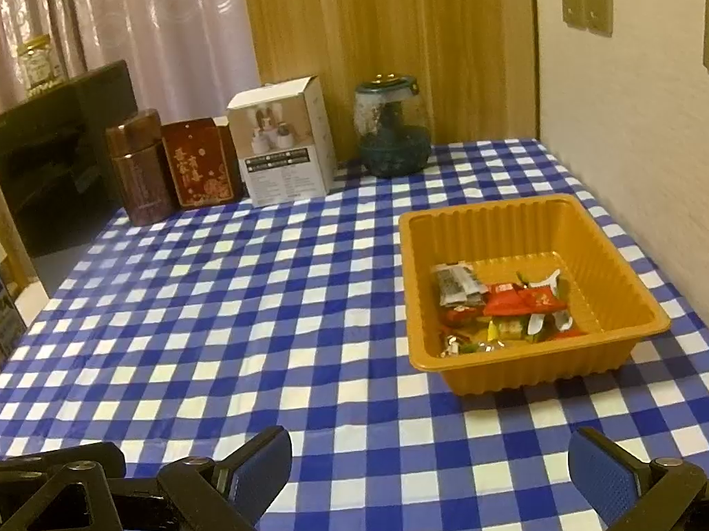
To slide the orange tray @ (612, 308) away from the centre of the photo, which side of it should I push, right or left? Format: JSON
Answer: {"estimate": "left"}
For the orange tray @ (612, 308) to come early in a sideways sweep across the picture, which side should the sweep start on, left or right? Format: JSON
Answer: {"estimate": "right"}
